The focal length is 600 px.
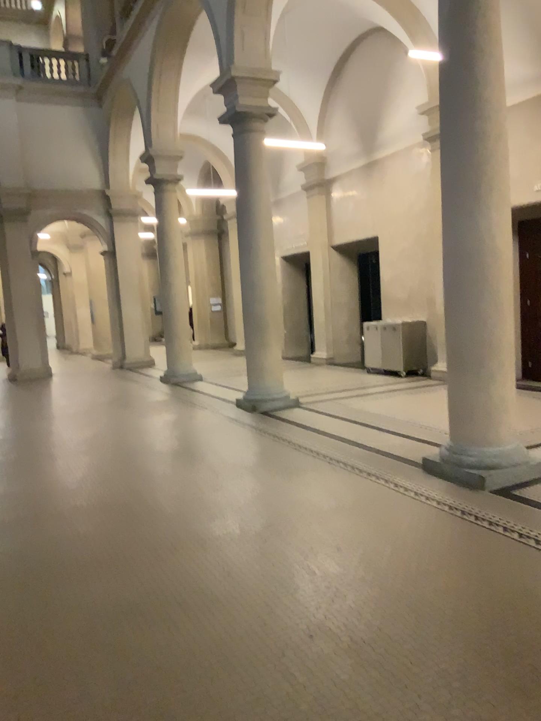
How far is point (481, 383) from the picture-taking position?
15.9 feet

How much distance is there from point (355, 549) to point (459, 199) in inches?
110

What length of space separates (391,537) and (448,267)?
223 centimetres

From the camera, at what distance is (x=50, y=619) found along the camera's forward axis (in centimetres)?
306

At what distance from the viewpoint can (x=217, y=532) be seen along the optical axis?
159 inches

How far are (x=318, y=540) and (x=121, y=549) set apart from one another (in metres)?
1.27

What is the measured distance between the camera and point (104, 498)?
15.8 ft

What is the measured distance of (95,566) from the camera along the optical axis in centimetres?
365

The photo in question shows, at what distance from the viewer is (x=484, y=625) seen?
9.12 ft

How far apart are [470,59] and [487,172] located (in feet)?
2.81

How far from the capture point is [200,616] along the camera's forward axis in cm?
299

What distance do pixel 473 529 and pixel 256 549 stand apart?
141cm

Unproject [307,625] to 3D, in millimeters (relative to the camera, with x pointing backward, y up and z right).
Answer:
(-2863, -1303, 181)

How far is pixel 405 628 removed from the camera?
9.15ft

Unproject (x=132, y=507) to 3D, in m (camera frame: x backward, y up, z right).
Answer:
(-4.61, -1.19, -1.05)

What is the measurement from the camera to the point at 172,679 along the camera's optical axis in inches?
99.2

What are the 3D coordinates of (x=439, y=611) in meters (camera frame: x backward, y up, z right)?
(-2.92, -1.26, 0.83)
